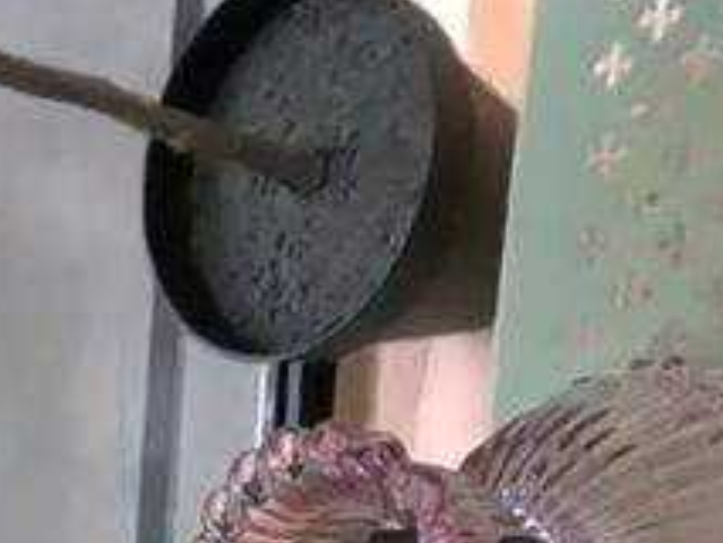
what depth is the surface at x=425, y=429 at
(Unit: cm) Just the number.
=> 40.9
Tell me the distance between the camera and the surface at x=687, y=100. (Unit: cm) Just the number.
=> 18.8
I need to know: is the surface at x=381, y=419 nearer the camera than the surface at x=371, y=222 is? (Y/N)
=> N
